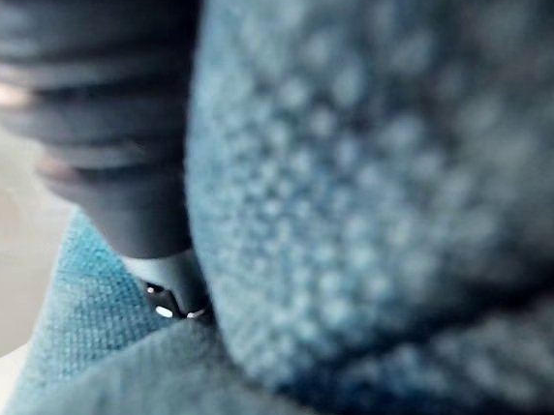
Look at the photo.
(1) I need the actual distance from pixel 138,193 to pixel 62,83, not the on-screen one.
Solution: About 0.030 m.
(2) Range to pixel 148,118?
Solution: About 0.065 m.
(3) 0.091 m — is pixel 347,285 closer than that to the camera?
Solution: Yep.
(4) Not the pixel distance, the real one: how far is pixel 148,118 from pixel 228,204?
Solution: About 0.026 m.
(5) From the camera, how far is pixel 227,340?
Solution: About 0.080 m.
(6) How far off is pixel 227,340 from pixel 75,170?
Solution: About 0.061 m.
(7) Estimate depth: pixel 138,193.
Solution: About 0.077 m.
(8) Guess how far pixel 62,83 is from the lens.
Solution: About 0.056 m.
